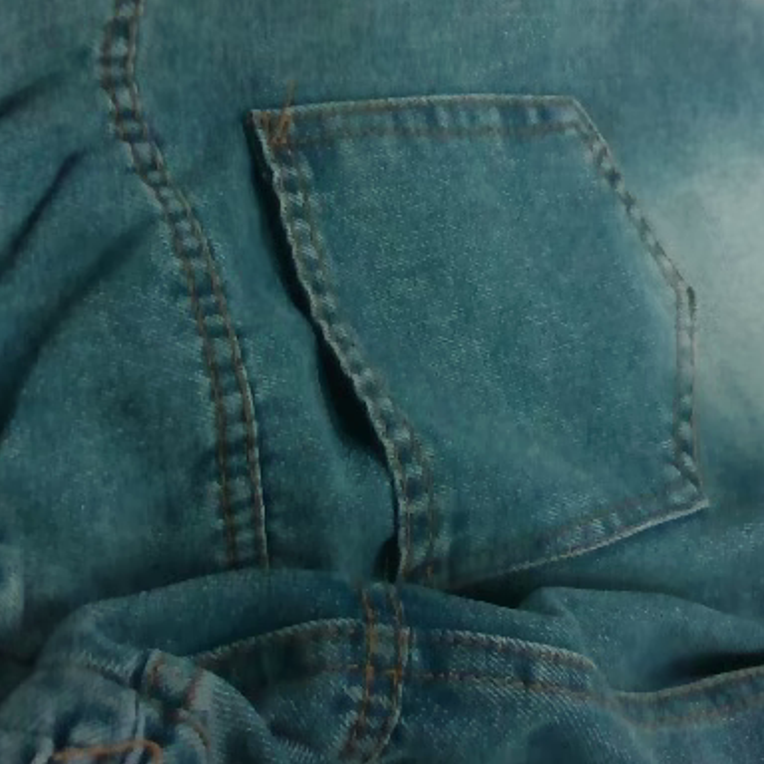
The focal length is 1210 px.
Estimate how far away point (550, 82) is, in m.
0.321
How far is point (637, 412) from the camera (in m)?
0.312
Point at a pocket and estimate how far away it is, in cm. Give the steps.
Pixel: (502, 309)
Edges: (431, 97), (582, 550)
Size in the image = √((582 - 431)² + (550 - 97)²) = 478 px
True size ≈ 11.4 cm
Depth = focal length · true size / size in the image = 1210 · 11.4 / 478 = 28.9 cm
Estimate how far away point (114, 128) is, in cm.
23.4
